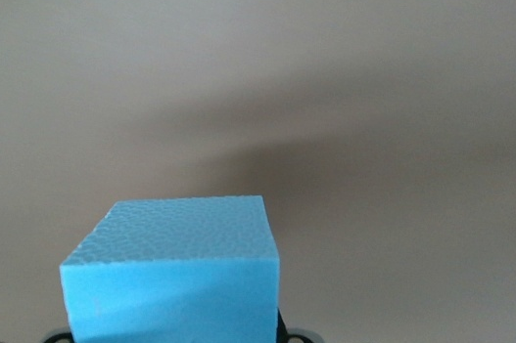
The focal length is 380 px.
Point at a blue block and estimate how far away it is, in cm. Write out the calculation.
Location: (170, 285)
Opposite edges: (64, 299), (277, 291)
Span in the image = sqrt((277 - 64)^2 + (299 - 291)^2) = 213 px
Real span: about 5.9 cm
Depth = focal length * real span / span in the image = 380 * 5.9 / 213 = 10.5 cm
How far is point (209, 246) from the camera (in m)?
0.110
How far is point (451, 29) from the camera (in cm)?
30.6
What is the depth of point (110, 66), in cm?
31.8
